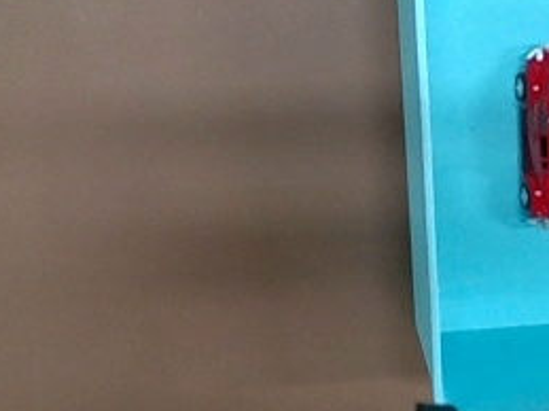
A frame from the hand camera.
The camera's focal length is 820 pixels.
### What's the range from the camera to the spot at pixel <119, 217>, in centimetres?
53.3 centimetres

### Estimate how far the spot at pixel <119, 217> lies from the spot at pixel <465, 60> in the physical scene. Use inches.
9.5 inches

